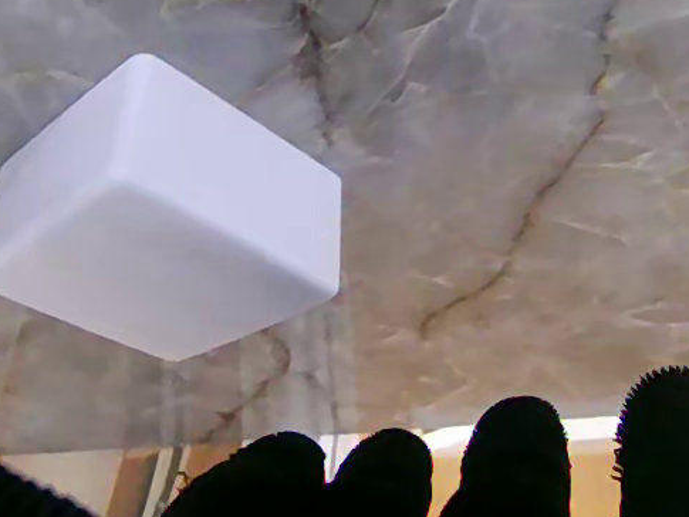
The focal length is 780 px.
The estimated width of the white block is 76 mm.
